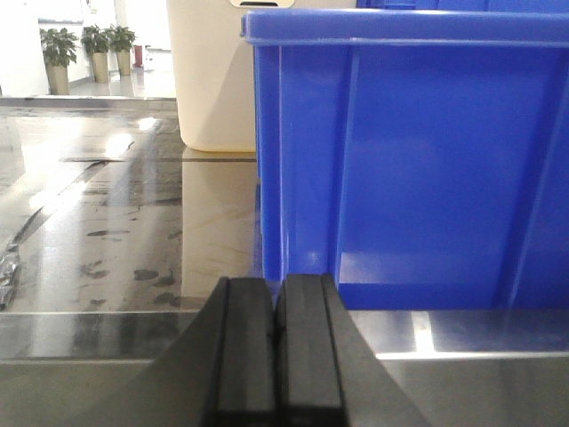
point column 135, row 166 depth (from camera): 20.5 inches
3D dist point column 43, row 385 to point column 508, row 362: 8.5 inches
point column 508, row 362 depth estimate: 8.4 inches
